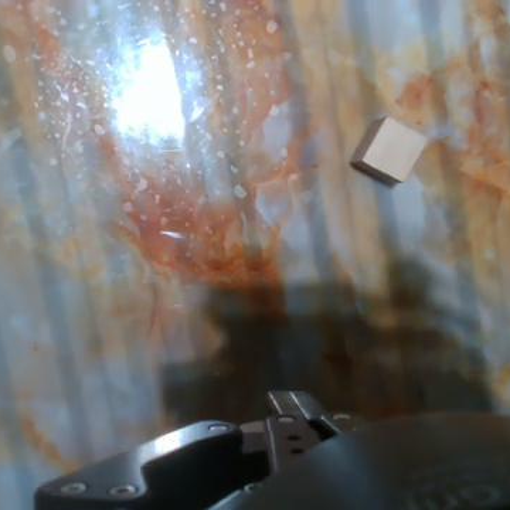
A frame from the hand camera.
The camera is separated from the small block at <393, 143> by 15.3in.
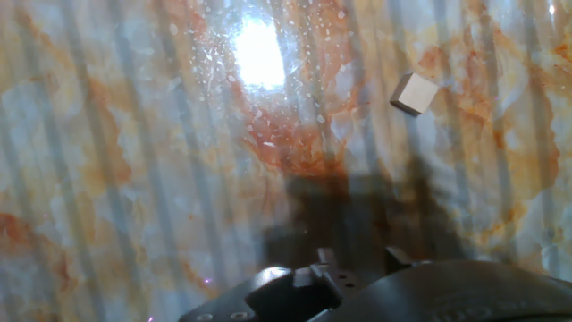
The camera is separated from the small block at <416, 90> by 15.4in.
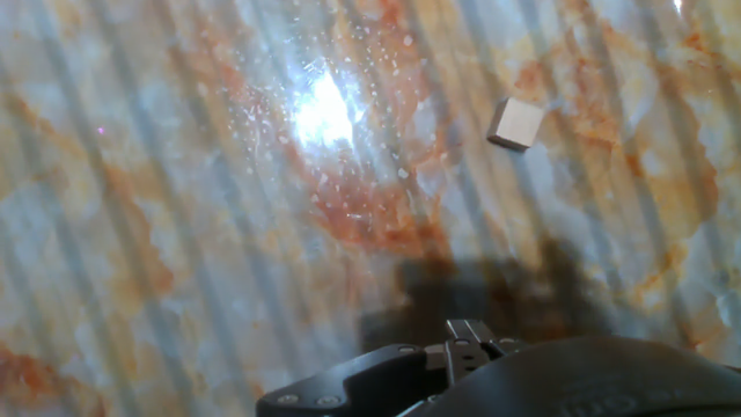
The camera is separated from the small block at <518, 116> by 15.6in.
